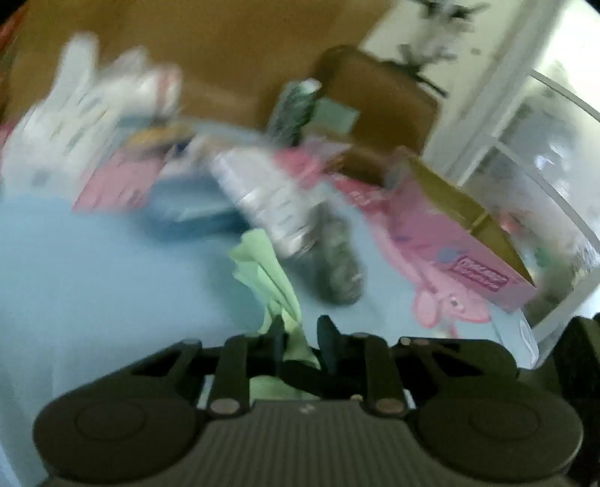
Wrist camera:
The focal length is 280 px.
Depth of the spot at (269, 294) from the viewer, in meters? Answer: 0.151m
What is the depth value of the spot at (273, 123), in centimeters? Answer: 46.2cm
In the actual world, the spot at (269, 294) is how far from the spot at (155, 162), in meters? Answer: 0.219m
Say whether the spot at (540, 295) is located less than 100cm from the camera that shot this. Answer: Yes
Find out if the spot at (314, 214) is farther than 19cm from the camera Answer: Yes
